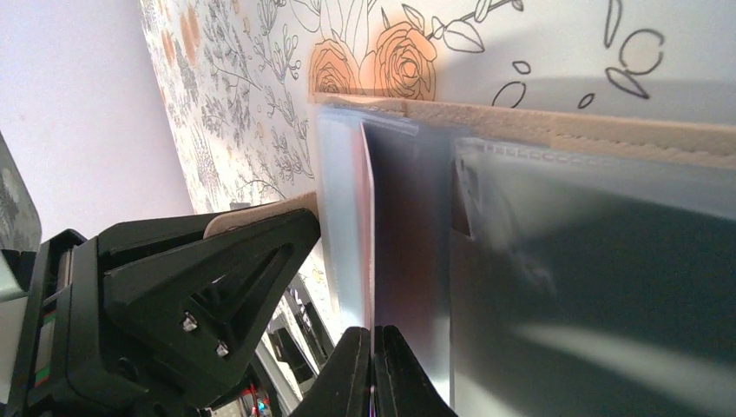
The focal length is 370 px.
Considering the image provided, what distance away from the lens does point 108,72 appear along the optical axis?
0.60 m

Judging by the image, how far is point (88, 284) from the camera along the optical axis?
0.12m

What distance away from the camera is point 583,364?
0.06 meters

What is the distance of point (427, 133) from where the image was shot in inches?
3.44

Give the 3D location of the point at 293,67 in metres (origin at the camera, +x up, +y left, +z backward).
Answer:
(0.060, 0.031, -0.154)

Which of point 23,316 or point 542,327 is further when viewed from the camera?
point 23,316

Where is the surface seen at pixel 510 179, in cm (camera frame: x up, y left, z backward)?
(0.6, -2.7, -7.0)

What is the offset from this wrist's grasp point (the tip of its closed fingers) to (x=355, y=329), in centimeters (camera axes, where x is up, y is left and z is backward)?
(0.6, 0.5, 0.8)

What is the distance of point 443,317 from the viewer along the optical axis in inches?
3.78

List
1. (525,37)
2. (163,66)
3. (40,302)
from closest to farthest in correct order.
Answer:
(525,37) < (40,302) < (163,66)

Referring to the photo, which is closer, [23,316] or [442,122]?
[442,122]

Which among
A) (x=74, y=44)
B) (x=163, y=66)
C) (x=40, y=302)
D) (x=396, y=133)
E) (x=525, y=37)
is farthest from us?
(x=74, y=44)

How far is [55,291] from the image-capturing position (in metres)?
0.13

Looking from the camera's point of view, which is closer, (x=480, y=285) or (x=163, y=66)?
(x=480, y=285)

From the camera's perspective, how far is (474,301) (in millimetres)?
84

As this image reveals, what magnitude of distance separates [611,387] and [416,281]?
4.9 centimetres

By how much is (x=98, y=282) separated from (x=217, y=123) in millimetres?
209

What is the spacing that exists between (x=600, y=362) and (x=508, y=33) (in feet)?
0.20

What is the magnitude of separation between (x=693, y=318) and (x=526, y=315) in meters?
0.03

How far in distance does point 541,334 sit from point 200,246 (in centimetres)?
11.7

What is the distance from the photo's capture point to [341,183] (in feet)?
0.42

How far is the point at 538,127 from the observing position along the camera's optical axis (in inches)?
2.58

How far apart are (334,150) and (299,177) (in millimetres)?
59

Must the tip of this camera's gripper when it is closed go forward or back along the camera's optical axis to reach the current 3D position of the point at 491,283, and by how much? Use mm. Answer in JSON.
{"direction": "back", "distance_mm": 18}

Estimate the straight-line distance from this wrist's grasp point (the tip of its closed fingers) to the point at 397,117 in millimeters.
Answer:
58

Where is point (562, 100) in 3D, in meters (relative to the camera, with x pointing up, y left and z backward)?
(0.019, -0.034, -0.064)

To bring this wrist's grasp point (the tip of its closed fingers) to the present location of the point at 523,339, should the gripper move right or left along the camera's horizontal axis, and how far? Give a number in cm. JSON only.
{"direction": "right", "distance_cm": 2.9}
